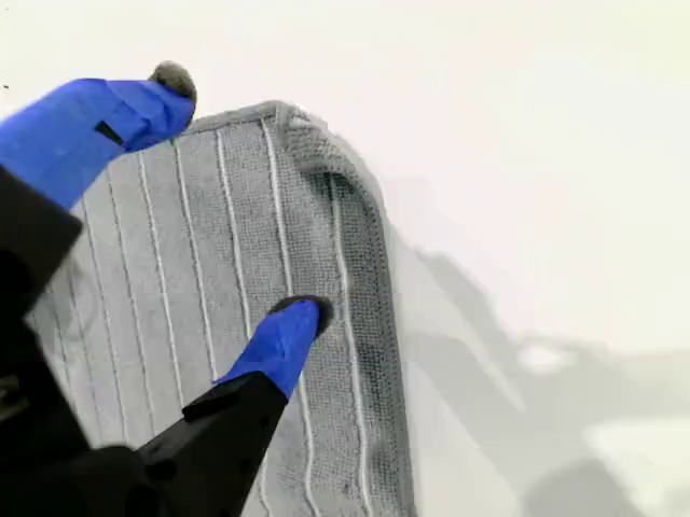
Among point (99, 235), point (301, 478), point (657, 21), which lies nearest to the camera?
point (657, 21)

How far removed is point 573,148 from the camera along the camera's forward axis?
130mm

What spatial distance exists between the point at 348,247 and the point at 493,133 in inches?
2.40

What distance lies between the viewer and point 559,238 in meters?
0.13

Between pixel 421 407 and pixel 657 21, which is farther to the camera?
pixel 421 407

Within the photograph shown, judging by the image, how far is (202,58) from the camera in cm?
20.2

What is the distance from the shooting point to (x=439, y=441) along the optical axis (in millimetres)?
160

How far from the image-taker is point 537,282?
13.8 centimetres

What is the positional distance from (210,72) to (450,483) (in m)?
0.18

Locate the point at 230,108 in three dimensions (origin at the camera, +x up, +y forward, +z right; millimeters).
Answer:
(60, 196, -48)

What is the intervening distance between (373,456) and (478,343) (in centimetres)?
6.1

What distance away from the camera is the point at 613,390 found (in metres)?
0.13

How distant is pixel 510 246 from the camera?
141 mm

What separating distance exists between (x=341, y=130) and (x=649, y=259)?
0.331 ft

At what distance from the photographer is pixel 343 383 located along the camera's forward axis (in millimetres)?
180

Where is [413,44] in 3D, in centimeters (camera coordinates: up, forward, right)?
(6.6, 15.2, 2.0)

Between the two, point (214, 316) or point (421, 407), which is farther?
point (214, 316)

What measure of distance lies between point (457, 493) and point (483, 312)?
0.200ft

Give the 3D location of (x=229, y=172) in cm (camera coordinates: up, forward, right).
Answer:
(3.5, 20.0, -4.9)

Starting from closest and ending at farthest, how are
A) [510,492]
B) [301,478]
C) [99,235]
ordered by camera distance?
[510,492] → [301,478] → [99,235]

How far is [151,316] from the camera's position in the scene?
0.805 ft

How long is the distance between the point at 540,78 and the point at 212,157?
13.1 centimetres

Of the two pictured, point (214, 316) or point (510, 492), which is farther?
point (214, 316)
